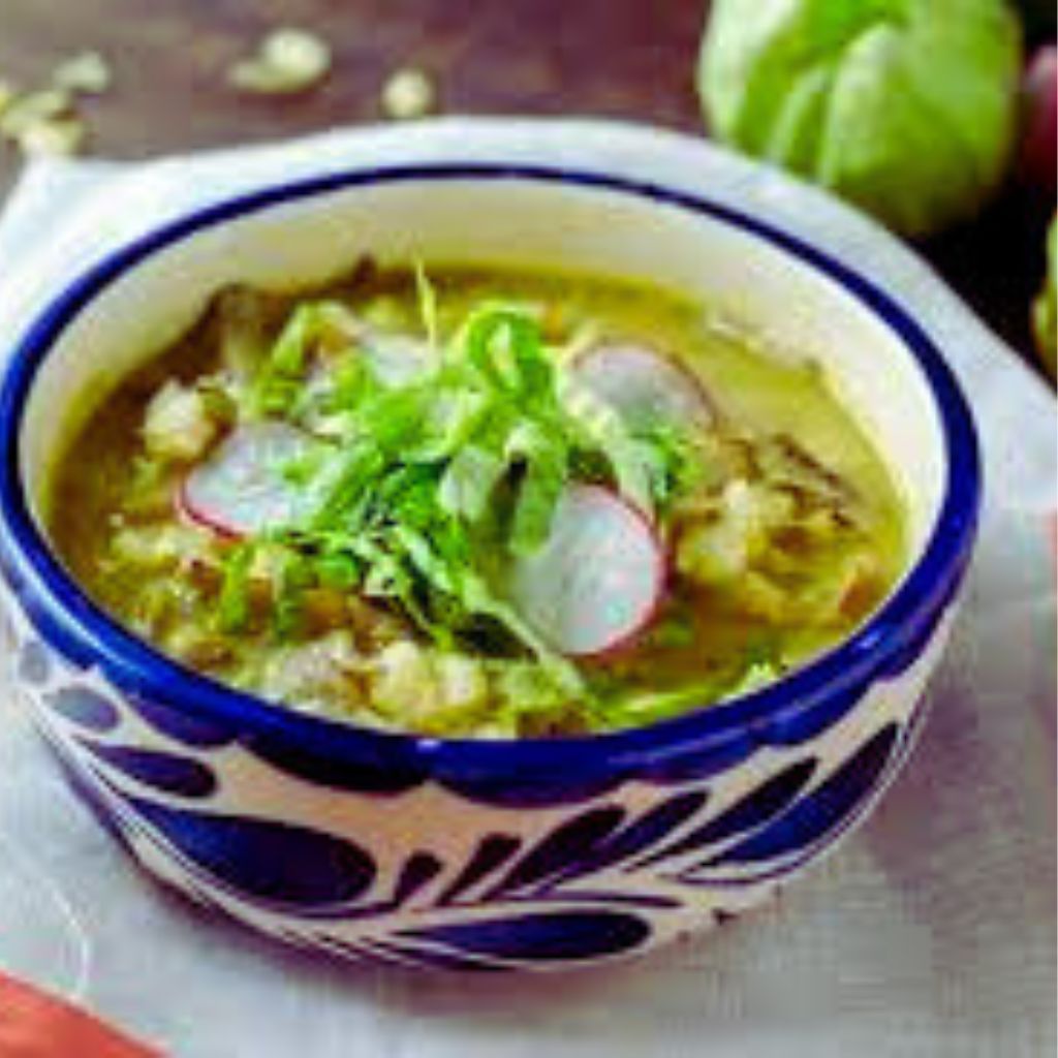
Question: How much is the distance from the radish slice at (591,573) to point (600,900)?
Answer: 4.9 cm

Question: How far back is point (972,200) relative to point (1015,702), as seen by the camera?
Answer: 12.1 cm

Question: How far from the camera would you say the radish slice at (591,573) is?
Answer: 63.3 cm

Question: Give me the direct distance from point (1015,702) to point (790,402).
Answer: 6.0 cm

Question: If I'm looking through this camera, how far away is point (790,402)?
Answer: 70.4 cm

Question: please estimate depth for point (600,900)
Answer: 61.6 cm

